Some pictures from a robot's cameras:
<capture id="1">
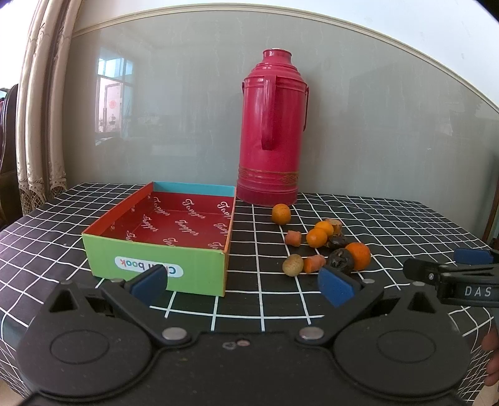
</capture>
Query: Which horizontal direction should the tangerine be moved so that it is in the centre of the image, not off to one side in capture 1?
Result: Left.
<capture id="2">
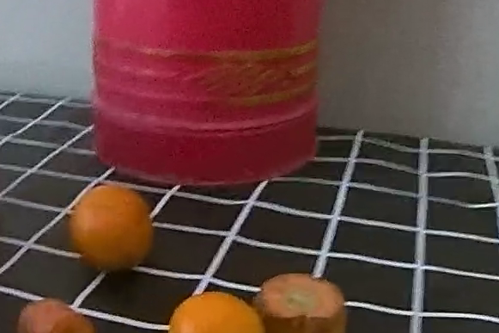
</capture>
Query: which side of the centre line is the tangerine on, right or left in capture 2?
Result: Left.
